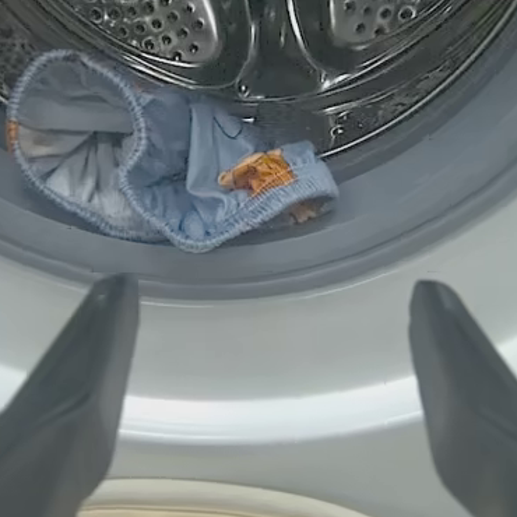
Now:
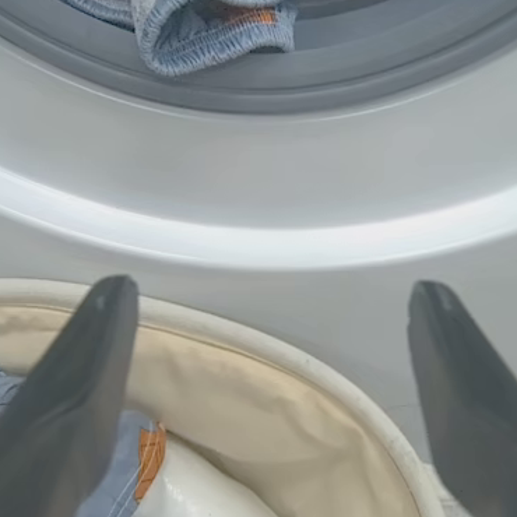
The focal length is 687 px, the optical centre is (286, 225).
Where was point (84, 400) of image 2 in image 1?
on the gripper
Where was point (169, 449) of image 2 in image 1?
out of view
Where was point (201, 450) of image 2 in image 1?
out of view
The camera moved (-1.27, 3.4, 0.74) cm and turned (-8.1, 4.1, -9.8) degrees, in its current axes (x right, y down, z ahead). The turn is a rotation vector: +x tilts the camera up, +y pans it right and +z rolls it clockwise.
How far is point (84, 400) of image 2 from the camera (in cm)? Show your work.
Match in image 1: it moves with the camera, so can't triangulate
Depth ≈ 8.2 cm
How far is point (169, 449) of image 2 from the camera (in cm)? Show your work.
Match in image 1: out of view, so can't triangulate
Depth ≈ 40.5 cm
